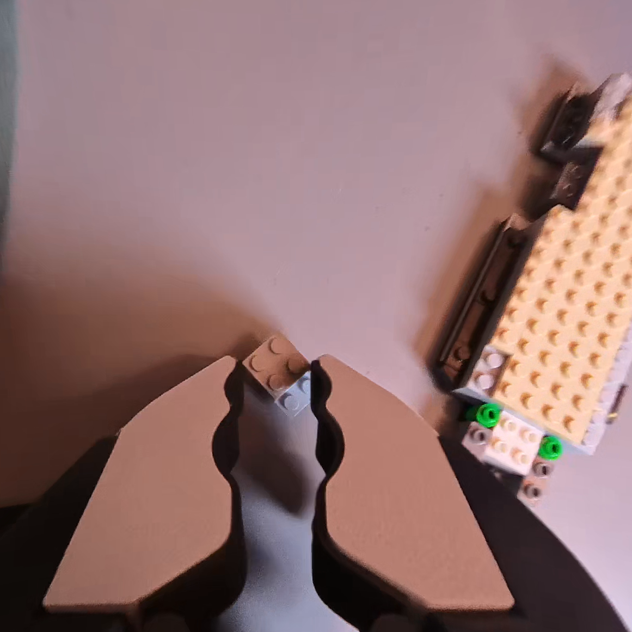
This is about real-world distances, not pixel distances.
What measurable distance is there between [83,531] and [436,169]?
175 millimetres

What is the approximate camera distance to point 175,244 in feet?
0.53

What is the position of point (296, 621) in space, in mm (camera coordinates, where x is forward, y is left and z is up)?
(131, 7, -102)

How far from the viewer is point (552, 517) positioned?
157mm

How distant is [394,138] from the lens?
189 millimetres

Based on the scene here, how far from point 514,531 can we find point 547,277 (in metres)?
0.11

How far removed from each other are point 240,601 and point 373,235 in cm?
13.9

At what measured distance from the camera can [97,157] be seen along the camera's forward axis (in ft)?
0.54

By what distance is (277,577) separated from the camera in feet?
0.44

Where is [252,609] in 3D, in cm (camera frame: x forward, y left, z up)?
(12.9, 2.1, -9.7)

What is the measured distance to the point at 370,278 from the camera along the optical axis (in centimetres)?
17.1

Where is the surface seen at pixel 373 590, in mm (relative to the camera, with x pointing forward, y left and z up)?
(61, -9, -42)

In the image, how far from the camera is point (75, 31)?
17.7cm

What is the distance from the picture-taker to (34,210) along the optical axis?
0.15m

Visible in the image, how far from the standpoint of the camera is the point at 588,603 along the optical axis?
2.38 inches
